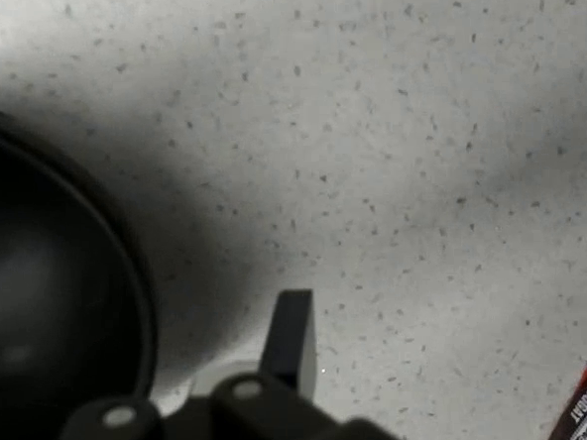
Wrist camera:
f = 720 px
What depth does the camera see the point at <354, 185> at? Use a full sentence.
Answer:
From where the picture was taken, the point at <354, 185> is about 249 mm away.
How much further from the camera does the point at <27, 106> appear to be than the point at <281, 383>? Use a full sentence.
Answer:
The depth gap between the point at <281, 383> and the farther point at <27, 106> is 122 mm.
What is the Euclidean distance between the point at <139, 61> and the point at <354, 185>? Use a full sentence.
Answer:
Going straight from the point at <139, 61> to the point at <354, 185> covers 80 mm.
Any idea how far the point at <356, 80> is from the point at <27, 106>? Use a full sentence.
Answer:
The Euclidean distance from the point at <356, 80> to the point at <27, 106> measures 103 mm.
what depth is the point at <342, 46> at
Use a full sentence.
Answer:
The distance from the camera to the point at <342, 46> is 232 mm.
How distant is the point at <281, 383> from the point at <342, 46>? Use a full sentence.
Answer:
The segment joining the point at <342, 46> and the point at <281, 383> has a length of 144 mm.
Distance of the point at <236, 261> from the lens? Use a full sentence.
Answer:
The depth of the point at <236, 261> is 258 mm.
